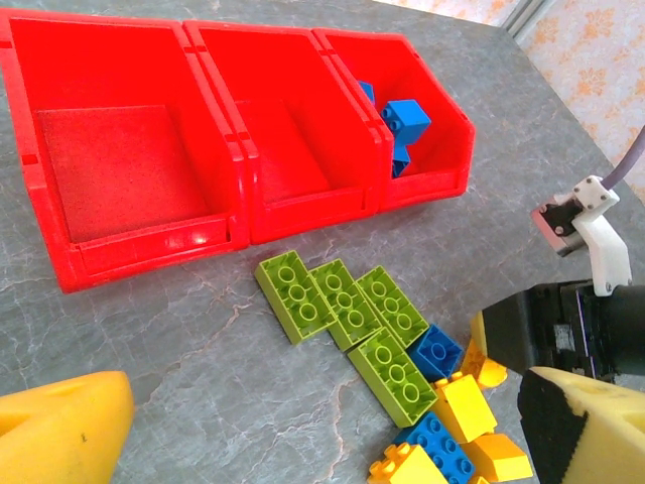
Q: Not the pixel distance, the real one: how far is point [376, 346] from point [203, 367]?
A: 12.9 cm
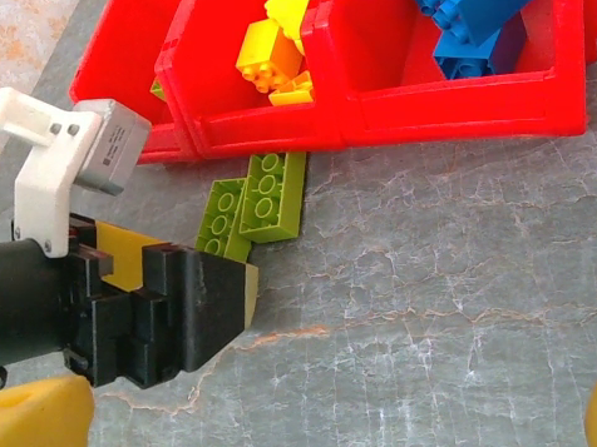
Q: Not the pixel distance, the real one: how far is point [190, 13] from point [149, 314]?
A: 19.9 cm
